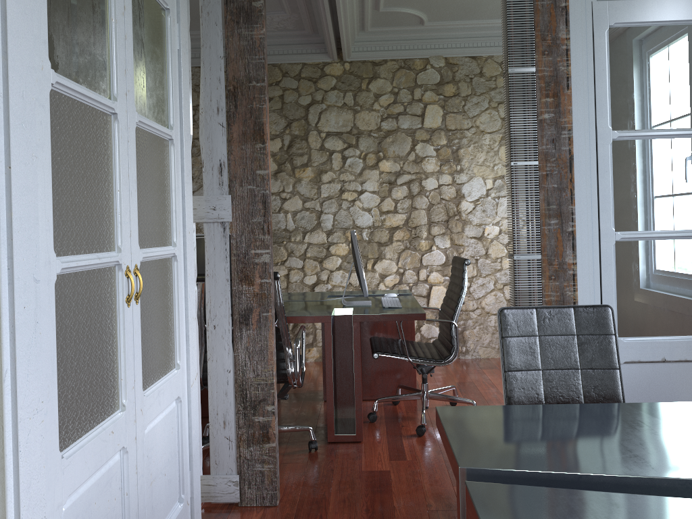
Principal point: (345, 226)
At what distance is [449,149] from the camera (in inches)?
217

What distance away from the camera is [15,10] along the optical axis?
47.2 inches

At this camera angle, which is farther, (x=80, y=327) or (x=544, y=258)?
(x=544, y=258)

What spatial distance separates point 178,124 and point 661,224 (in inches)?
80.2

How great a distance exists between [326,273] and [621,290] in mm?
3289

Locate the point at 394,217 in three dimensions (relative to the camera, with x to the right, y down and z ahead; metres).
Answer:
(0.45, -0.07, 5.52)

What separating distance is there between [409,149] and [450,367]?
1995 mm

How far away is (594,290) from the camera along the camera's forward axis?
2.54 metres

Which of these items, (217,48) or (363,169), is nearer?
(217,48)

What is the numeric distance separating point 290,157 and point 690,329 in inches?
148

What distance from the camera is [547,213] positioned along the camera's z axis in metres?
2.54

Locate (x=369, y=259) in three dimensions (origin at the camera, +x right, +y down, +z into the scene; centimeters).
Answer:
(22, 31, 553)

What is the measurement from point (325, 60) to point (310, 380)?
2875 mm

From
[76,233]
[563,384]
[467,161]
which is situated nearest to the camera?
[76,233]

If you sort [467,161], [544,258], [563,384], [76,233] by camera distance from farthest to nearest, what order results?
[467,161], [544,258], [563,384], [76,233]

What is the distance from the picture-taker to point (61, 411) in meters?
1.38

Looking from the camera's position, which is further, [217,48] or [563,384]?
[217,48]

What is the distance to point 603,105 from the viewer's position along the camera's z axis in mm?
2543

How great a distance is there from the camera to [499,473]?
1399 mm

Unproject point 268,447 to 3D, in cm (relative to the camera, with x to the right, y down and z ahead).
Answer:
(-35, 99, 267)

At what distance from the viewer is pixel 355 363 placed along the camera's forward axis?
3.43 meters

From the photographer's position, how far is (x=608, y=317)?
2.22 meters

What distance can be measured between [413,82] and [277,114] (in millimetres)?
1293
